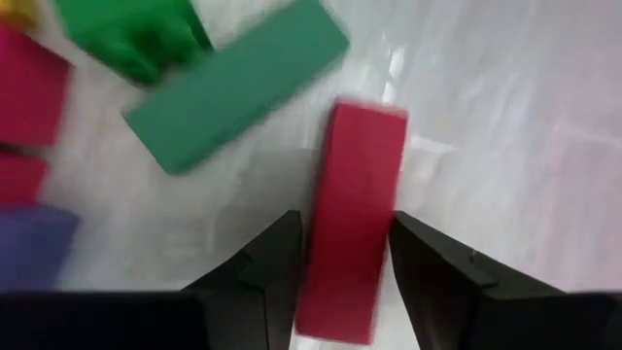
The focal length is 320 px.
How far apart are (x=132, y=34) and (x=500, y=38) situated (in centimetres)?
13.0

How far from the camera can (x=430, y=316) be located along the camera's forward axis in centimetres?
7.6

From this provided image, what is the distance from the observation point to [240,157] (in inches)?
4.44

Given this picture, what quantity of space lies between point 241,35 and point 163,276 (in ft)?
0.279

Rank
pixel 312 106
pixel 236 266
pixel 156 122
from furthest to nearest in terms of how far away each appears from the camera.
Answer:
pixel 312 106 → pixel 156 122 → pixel 236 266

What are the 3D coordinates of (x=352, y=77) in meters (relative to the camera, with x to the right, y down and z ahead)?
(0.016, -0.036, 0.118)

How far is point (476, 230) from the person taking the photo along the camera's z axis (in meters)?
0.120

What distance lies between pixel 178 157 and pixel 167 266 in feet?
0.134

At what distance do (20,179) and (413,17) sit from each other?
14.1 cm

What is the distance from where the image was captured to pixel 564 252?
0.405 ft

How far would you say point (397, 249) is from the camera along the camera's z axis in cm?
9.5

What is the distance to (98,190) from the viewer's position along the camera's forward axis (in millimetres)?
108

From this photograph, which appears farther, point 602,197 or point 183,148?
point 602,197

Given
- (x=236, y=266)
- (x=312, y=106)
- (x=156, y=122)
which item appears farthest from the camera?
(x=312, y=106)

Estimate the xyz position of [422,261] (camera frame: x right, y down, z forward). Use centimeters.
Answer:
(2.8, 2.2, 7.9)

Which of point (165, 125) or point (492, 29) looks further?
point (492, 29)

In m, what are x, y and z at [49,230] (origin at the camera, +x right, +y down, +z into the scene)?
(-0.074, 0.016, 0.089)

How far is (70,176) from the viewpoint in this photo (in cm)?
10.7

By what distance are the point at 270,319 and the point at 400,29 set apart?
4.34 inches

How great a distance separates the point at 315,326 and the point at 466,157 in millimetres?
83

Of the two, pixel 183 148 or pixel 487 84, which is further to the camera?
pixel 487 84

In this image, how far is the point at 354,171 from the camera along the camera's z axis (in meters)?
0.101

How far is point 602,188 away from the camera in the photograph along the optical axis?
126 millimetres
